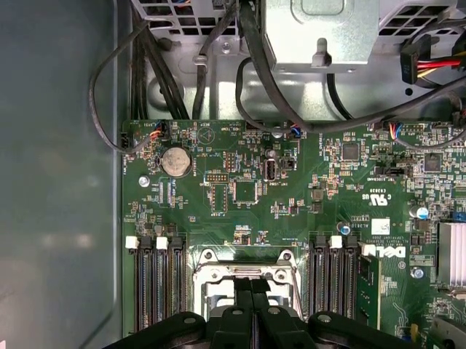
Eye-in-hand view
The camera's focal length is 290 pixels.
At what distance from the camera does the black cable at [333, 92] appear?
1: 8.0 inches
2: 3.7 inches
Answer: 1
